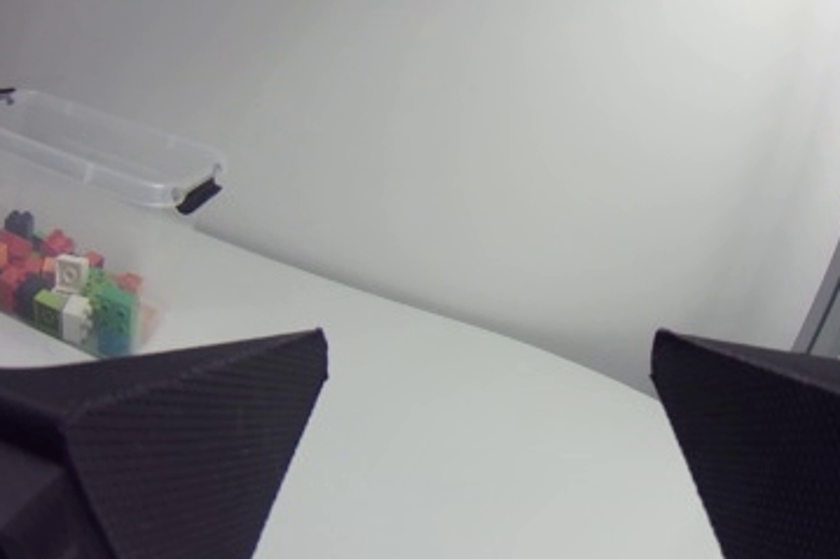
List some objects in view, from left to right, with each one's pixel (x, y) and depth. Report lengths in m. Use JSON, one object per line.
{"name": "colorful toy block", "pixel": [47, 305], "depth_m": 0.334}
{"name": "colorful toy block", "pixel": [71, 270], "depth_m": 0.331}
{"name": "colorful toy block", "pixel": [76, 316], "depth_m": 0.343}
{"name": "colorful toy block", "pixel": [115, 312], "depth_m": 0.350}

